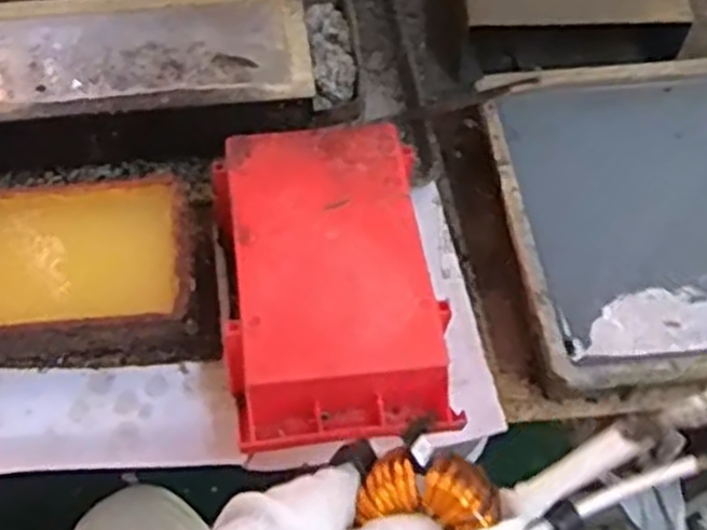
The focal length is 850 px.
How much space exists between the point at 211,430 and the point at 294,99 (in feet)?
0.92

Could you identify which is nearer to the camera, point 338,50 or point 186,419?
point 186,419

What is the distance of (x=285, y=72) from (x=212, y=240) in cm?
15.8

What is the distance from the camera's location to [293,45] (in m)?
0.74

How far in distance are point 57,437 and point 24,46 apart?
0.34 meters

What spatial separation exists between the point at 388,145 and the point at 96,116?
24.7cm

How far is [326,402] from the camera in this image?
1.885ft

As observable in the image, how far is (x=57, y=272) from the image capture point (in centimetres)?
65.3

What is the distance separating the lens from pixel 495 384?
0.69 meters

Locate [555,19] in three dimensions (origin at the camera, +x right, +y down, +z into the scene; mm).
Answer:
(182, -224, 780)

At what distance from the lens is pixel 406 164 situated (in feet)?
2.12

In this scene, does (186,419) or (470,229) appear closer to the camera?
(186,419)

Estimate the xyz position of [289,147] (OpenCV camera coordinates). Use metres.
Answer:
(-0.050, -0.091, 0.646)

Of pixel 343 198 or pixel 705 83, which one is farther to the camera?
pixel 705 83

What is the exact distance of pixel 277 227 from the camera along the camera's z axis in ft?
1.99

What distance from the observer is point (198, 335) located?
0.68 metres

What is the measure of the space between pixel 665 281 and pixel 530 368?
5.62 inches

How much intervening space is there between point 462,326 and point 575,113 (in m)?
0.24

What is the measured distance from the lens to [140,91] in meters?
0.71

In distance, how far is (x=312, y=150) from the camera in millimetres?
645

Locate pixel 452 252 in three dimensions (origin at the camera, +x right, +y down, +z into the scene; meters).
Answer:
(0.084, -0.012, 0.742)
